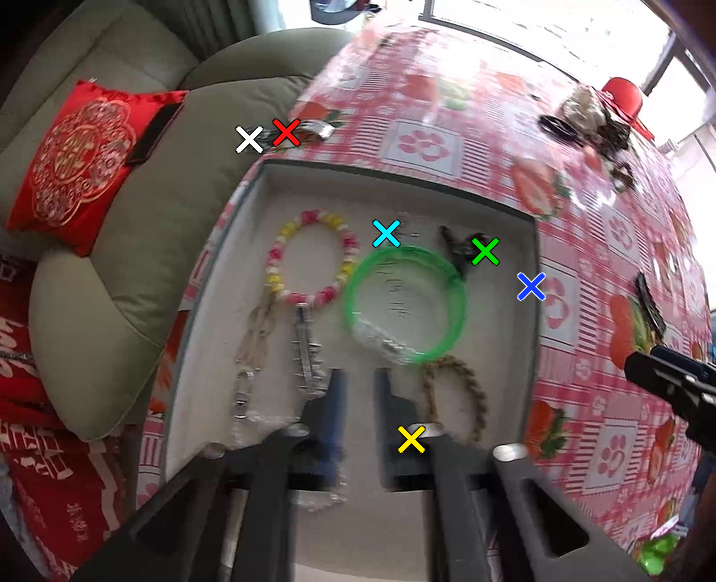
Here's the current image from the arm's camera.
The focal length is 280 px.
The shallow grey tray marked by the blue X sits 16 cm from the camera.
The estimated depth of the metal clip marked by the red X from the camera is 23 cm.
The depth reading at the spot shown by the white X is 26 cm.
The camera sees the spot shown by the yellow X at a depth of 7 cm.
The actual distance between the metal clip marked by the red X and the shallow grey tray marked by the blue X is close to 26 cm.
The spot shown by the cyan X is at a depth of 19 cm.
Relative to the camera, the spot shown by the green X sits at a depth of 19 cm.
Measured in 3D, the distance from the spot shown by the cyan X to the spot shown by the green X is 7 cm.
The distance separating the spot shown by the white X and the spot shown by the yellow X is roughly 33 cm.
